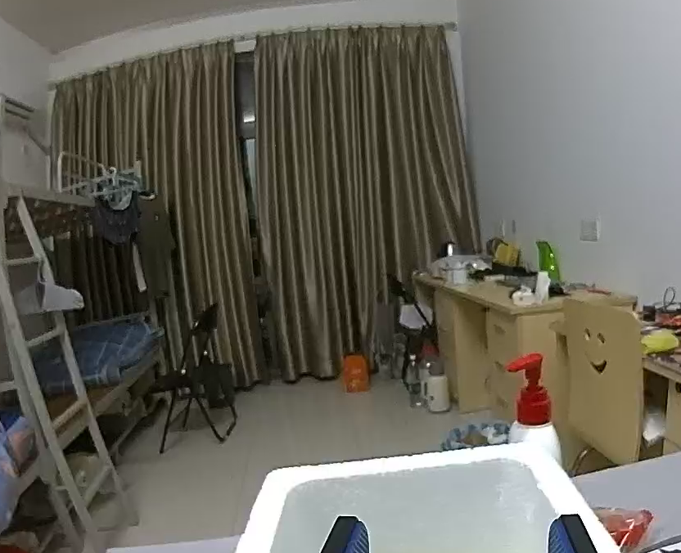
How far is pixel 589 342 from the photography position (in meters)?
1.198

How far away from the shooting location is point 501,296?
2114mm

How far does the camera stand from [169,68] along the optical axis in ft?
12.181

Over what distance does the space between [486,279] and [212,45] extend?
2877 millimetres

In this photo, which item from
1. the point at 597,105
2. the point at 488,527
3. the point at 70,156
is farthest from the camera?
the point at 70,156

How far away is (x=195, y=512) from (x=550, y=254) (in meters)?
2.209

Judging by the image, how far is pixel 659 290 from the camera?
1683 millimetres

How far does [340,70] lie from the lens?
3785 millimetres

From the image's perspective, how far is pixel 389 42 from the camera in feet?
12.483

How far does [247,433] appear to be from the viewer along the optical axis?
2912mm

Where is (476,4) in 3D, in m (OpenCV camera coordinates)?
(0.888, -2.171, 3.426)

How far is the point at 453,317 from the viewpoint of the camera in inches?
106.32

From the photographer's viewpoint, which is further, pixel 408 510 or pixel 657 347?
pixel 657 347

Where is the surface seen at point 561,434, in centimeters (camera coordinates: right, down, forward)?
(72.6, 51.4, 149.3)

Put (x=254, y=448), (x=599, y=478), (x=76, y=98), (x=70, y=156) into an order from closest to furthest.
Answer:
1. (x=599, y=478)
2. (x=254, y=448)
3. (x=70, y=156)
4. (x=76, y=98)

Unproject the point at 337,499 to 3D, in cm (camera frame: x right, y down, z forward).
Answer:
(-0.5, 13.1, 28.0)

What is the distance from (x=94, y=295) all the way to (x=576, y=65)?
11.960 ft

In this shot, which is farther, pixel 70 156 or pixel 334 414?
pixel 70 156

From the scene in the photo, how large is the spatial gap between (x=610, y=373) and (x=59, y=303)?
195.5 cm

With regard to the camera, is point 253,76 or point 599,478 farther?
point 253,76

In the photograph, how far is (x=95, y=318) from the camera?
3.744m

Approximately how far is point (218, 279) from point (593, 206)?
8.861 ft

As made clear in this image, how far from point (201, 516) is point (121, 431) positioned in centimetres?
120.3
